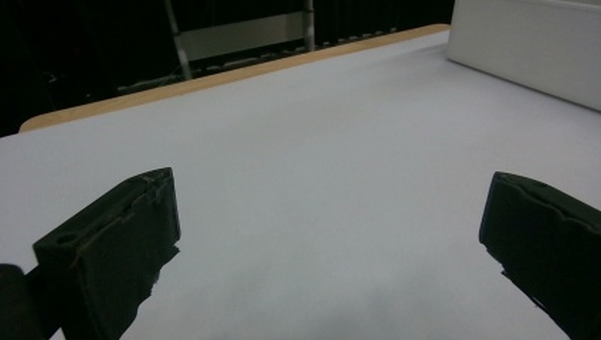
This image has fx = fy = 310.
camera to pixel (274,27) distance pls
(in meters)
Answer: About 1.761m.
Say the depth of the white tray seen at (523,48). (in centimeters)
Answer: About 35.7cm.
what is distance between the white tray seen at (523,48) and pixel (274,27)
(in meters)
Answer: About 1.613m.
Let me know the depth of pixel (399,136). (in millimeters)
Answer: About 304mm.
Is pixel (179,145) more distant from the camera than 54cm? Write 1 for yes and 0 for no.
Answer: 0
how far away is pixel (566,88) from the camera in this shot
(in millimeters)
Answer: About 335mm.
